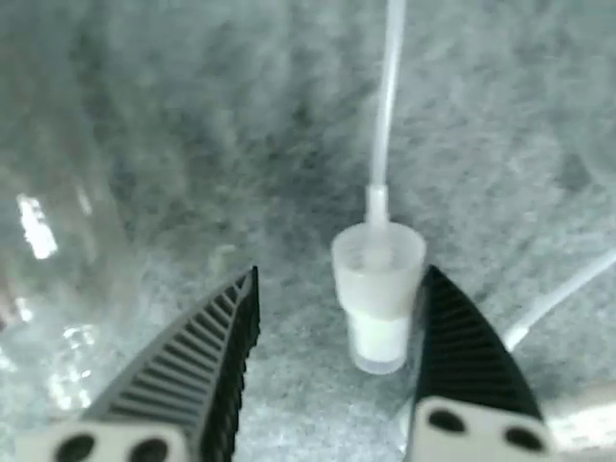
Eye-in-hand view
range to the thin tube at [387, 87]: 9.6 cm
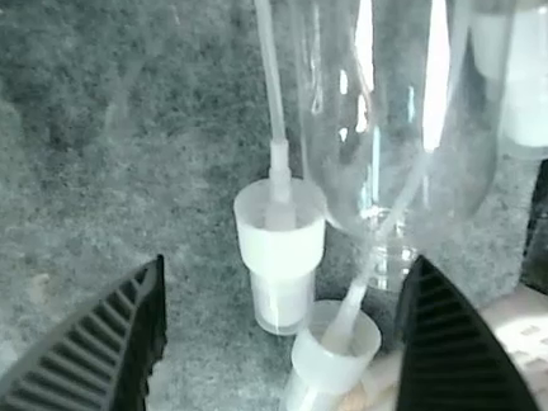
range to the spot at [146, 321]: 11.4 cm
